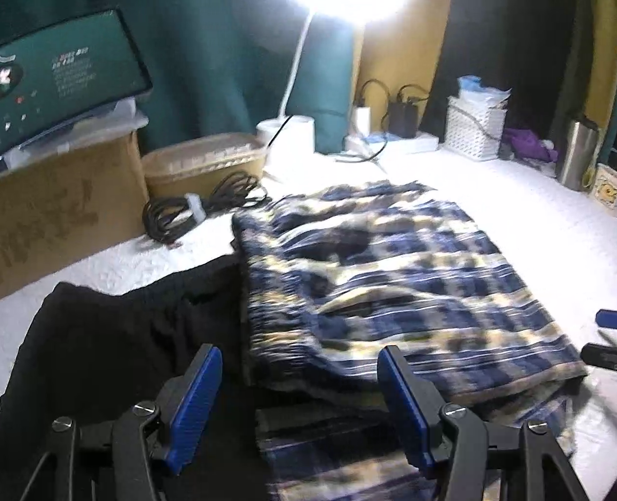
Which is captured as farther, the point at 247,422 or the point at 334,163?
the point at 334,163

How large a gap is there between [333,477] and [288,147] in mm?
398

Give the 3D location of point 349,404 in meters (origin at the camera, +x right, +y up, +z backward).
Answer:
(0.021, -0.076, -0.134)

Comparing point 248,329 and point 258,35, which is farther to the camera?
point 258,35

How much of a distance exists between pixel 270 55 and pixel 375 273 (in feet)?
1.085

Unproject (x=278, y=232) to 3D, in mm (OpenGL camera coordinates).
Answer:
(-21, 13, -212)

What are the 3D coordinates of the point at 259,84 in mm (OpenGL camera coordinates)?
(-68, 242, -382)

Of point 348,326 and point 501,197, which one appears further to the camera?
point 501,197

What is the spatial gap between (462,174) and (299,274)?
16.54 inches

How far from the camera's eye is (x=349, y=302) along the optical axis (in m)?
0.173

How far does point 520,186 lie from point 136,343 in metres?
0.606

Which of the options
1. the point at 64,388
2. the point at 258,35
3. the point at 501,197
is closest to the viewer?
the point at 64,388

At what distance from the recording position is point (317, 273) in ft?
0.620

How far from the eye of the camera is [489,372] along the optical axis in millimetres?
145

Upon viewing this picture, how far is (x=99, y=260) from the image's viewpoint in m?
0.265

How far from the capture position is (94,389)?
0.140 metres

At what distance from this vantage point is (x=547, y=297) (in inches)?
9.84

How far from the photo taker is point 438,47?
16.86 inches

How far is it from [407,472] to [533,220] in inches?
16.61

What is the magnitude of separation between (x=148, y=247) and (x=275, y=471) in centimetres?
25.1

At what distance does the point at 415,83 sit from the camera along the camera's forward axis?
0.481 meters

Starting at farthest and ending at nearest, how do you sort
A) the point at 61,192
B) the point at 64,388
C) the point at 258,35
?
the point at 258,35 → the point at 61,192 → the point at 64,388

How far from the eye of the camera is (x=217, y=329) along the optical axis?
0.595 ft
